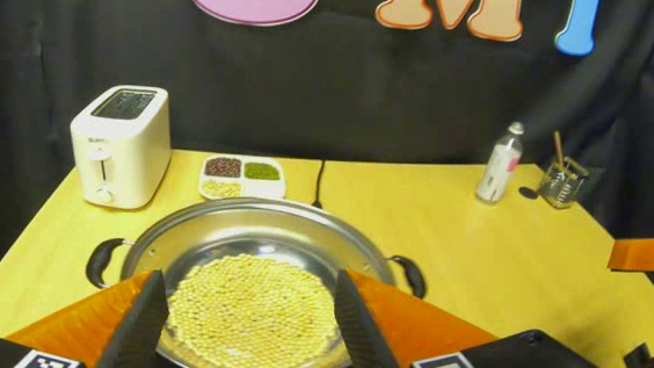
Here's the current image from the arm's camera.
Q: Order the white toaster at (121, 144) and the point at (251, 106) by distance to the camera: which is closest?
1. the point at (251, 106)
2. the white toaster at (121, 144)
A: 2.
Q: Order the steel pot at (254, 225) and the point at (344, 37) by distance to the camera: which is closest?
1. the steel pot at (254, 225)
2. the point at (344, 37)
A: 1.
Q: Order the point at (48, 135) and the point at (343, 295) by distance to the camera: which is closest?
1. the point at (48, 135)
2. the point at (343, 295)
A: 2.
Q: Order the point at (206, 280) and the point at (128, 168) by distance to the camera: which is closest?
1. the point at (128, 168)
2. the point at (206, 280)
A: 2.
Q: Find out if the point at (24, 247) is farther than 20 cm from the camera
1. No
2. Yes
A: 2.
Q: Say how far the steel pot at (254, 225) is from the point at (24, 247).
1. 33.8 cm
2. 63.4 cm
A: 1.
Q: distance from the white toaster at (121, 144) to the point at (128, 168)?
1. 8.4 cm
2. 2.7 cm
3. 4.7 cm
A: 3.
